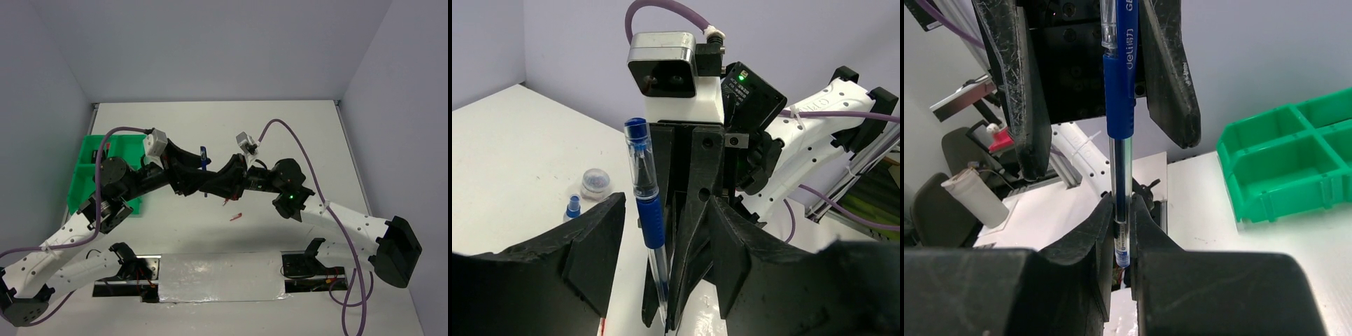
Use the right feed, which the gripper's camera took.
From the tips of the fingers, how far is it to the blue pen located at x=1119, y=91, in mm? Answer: 72 mm.
